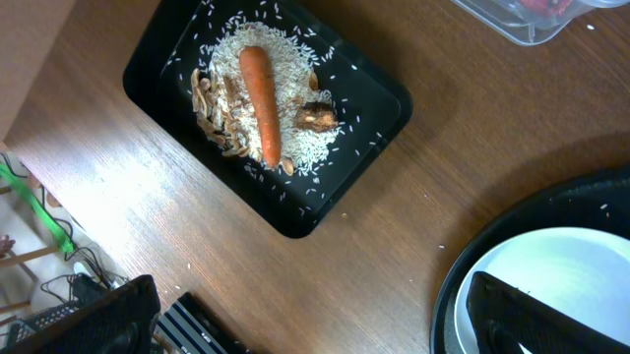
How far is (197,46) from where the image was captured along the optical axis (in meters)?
0.362

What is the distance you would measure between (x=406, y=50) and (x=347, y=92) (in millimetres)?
69

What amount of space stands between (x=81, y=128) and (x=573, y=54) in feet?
1.846

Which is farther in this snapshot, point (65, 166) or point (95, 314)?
point (65, 166)

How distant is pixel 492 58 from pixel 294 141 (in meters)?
0.207

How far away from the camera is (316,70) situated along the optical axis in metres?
0.332

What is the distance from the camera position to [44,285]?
5.743 feet

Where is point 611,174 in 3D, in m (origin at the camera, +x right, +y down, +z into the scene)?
(0.260, -0.003, 0.278)

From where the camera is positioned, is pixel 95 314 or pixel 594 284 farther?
pixel 594 284

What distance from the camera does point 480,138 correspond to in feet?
1.010

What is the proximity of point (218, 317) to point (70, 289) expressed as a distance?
1.807 metres

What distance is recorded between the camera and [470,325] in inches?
12.88

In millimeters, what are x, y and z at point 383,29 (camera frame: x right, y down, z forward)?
(66, -146, 314)

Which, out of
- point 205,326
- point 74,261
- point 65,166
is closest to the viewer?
point 205,326

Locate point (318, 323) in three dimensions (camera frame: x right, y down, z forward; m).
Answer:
(0.002, 0.175, 0.386)

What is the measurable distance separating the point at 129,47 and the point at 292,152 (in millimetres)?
244

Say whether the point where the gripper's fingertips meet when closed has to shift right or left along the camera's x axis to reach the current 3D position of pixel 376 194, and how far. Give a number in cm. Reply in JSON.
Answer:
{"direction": "right", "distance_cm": 6.5}

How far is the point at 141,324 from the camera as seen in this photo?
8.6 cm

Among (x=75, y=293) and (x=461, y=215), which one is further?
(x=75, y=293)

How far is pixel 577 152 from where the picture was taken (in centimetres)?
29.0

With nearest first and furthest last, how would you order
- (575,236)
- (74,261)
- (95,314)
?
(95,314), (575,236), (74,261)

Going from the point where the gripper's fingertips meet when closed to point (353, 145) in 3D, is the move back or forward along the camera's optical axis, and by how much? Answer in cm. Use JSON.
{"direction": "forward", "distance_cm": 24.3}

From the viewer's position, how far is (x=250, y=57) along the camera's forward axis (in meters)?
0.318

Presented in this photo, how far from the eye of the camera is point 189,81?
14.60 inches

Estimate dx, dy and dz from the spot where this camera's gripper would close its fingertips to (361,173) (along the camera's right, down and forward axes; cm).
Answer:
(4.9, -3.8, 24.1)

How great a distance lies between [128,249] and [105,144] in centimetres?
14.6

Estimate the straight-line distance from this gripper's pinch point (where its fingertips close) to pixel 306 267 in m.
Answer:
0.291
